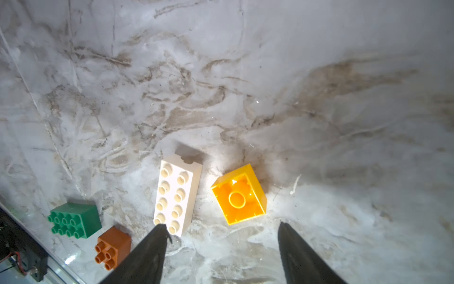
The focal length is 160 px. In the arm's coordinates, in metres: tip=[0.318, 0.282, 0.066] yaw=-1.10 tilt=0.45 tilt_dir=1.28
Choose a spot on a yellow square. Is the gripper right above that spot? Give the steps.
Yellow square: at (238, 194)
Spot straight below the gripper: (235, 208)
Offset right in the picture ≈ 0.001 m
Offset up in the picture ≈ 0.009 m
Picture right, in the arm's axes = (cos(yaw), sin(yaw)) = (cos(-1.10), sin(-1.10)) = (0.454, -0.891)
Picture up, in the arm's axes = (-sin(yaw), cos(yaw)) = (0.891, 0.454)
Move = offset right × picture right + offset up × picture up = 0.001 × (0.454, -0.891) + 0.009 × (0.891, 0.454) = (0.008, 0.003) m
Goal = tip + move = (0.318, 0.282) + (0.008, 0.003) = (0.326, 0.285) m
Length of the move = √(0.008² + 0.003²) = 0.009 m
Lined up (within 0.02 m)? 0.009 < 0.02, so yes
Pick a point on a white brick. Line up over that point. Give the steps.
White brick: at (177, 194)
Spot straight below the gripper: (235, 208)
Offset right in the picture ≈ -0.051 m
Offset up in the picture ≈ 0.002 m
Picture right, in the arm's axes = (cos(yaw), sin(yaw)) = (cos(-1.10), sin(-1.10)) = (0.454, -0.891)
Picture up, in the arm's axes = (-sin(yaw), cos(yaw)) = (0.891, 0.454)
Move = offset right × picture right + offset up × picture up = -0.051 × (0.454, -0.891) + 0.002 × (0.891, 0.454) = (-0.021, 0.046) m
Goal = tip + move = (0.318, 0.282) + (-0.021, 0.046) = (0.297, 0.328) m
Length of the move = √((-0.021)² + 0.046²) = 0.051 m
Lined up before the move (within 0.02 m)? 0.051 ≥ 0.02, so no
